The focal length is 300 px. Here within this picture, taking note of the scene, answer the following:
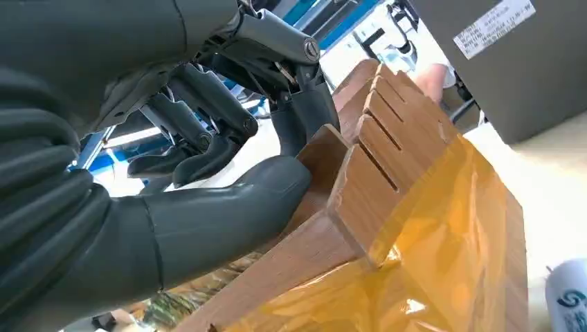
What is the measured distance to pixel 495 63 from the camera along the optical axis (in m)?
0.312

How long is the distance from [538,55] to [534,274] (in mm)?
238

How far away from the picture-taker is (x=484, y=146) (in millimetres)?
420

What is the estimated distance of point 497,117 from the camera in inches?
13.43

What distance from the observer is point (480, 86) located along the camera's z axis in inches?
12.92

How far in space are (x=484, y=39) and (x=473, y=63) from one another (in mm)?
25

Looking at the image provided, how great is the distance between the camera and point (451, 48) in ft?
1.032

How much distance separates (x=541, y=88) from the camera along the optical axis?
314 mm

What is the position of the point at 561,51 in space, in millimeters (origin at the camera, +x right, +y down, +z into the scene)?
(259, -118, 293)

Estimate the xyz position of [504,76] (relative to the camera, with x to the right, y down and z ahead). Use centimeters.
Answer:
(21.9, -10.2, 31.7)

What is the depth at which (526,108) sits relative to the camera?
32.8 cm

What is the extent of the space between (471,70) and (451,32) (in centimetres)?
4.8

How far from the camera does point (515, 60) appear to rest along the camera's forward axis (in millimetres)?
307

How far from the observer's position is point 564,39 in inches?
11.31

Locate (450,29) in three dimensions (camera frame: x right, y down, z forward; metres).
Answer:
(0.156, -0.146, 0.305)

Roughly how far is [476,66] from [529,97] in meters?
0.068
